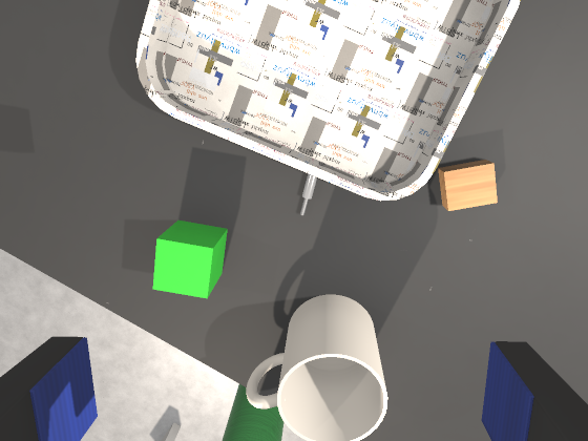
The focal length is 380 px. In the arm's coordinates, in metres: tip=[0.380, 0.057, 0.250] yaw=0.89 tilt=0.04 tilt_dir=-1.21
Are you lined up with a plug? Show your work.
Plug: at (308, 191)
Spot straight below the gripper: (316, 172)
Offset right in the picture: about -0.008 m
Offset up in the picture: about -0.018 m
Picture right, in the arm's axes = (cos(yaw), sin(yaw)) = (cos(0.89), sin(0.89)) = (0.629, 0.777)
Picture up, in the arm's axes = (-sin(yaw), cos(yaw)) = (-0.777, 0.629)
Move = offset right * picture right + offset up * picture up = -0.008 * (0.629, 0.777) + (-0.018) * (-0.777, 0.629) = (0.009, -0.018) m
New position = tip + move = (0.380, 0.057) + (0.009, -0.018) = (0.389, 0.039) m
Distance to move = sqrt(0.009^2 + (-0.018)^2) = 0.02012 m
Lined up (within 0.02 m)? 0.02012 >= 0.02, so no
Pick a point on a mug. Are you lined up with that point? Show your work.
Mug: at (327, 383)
Spot straight below the gripper: (316, 172)
Offset right in the picture: about 0.013 m
Offset up in the picture: about -0.212 m
Picture right, in the arm's axes = (cos(yaw), sin(yaw)) = (cos(0.89), sin(0.89)) = (0.629, 0.777)
Picture up, in the arm's axes = (-sin(yaw), cos(yaw)) = (-0.777, 0.629)
Move = offset right * picture right + offset up * picture up = 0.013 * (0.629, 0.777) + (-0.212) * (-0.777, 0.629) = (0.173, -0.123) m
New position = tip + move = (0.380, 0.057) + (0.173, -0.123) = (0.553, -0.066) m
Distance to move = sqrt(0.173^2 + (-0.123)^2) = 0.212 m
Lined up (within 0.02 m)? 0.212 >= 0.02, so no
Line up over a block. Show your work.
Block: at (189, 258)
Spot straight below the gripper: (316, 172)
Offset right in the picture: about -0.107 m
Offset up in the picture: about -0.068 m
Picture right, in the arm's axes = (cos(yaw), sin(yaw)) = (cos(0.89), sin(0.89)) = (0.629, 0.777)
Picture up, in the arm's axes = (-sin(yaw), cos(yaw)) = (-0.777, 0.629)
Move = offset right * picture right + offset up * picture up = -0.107 * (0.629, 0.777) + (-0.068) * (-0.777, 0.629) = (-0.014, -0.126) m
New position = tip + move = (0.380, 0.057) + (-0.014, -0.126) = (0.366, -0.069) m
Distance to move = sqrt((-0.014)^2 + (-0.126)^2) = 0.127 m
Lined up to begin with (within 0.02 m)? 0.127 >= 0.02, so no
